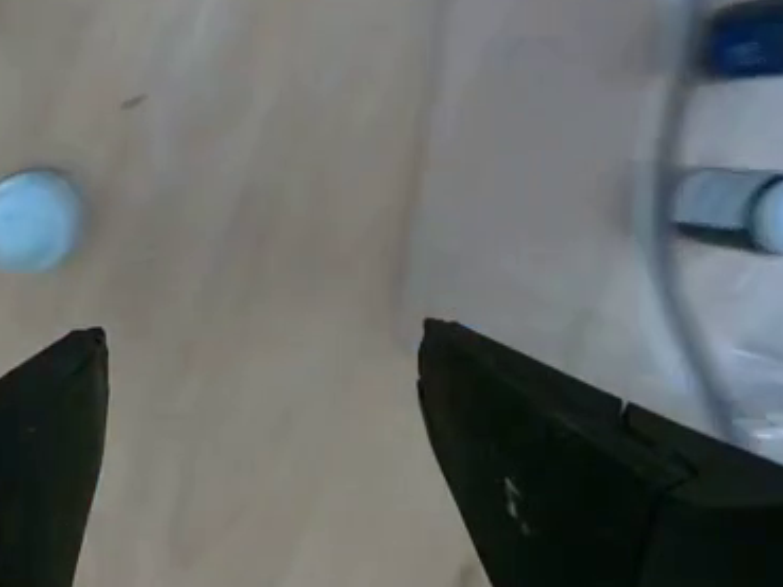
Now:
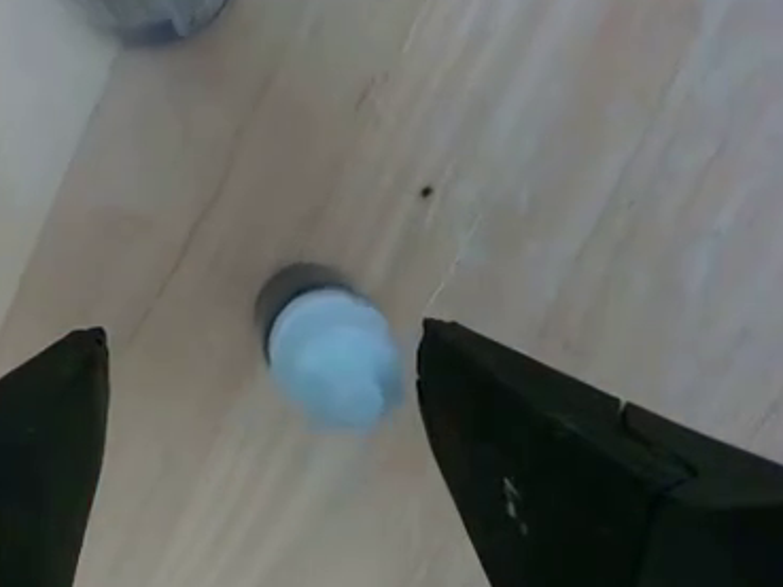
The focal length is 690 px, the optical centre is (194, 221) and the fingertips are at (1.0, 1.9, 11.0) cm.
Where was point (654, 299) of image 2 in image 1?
[311, 186]
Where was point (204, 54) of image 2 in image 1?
out of view
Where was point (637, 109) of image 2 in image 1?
[287, 38]
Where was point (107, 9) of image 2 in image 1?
out of view
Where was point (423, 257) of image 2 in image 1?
[135, 158]
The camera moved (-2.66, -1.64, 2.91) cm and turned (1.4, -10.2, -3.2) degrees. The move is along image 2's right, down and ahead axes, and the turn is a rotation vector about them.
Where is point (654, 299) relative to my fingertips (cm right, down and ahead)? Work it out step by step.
Match in image 1: (311, 186)
Lens distortion: small
Without the rotation = (311, 186) rotated by (-1.4, 10.2, 3.2) degrees = (444, 212)
Parallax in x = 444 - 654 = -210 px
Pixels from centre = 444 - 194 = 250 px
Depth = (focal length * move right - pixels from centre * move ahead) / parallax = (690 * (-2.66) - 250 * 2.91) / (-210) = (-1835.4 - 727.5) / (-210) = -2562.9 / (-210) = 12.2 cm
Right of the camera = (x - centre x) * depth / focal length = (654 - 194) * 12.2 / 690 = 8.1 cm
Down from the camera = (y - centre y) * depth / focal length = (299 - 221) * 12.2 / 690 = 1.4 cm
From the fingertips = (right, down, depth) - fingertips = (8.1, 1.4, 12.2) - (1.0, 1.9, 11.0) = (7.1, -0.5, 1.2) cm
Between the fingers? no
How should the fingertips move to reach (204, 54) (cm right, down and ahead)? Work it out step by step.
Match in image 1: out of view, so can't triangulate
Depth by eye: about 12.2 cm
Right of the camera = (x - centre x) * depth / focal length = (204 - 194) * 12.2 / 690 = 0.2 cm
Down from the camera = (y - centre y) * depth / focal length = (54 - 221) * 12.2 / 690 = -3.0 cm
From the fingertips = (right, down, depth) - fingertips = (0.2, -3.0, 12.2) - (1.0, 1.9, 11.0) = (-0.8, -4.9, 1.2) cm
Between the fingers? no
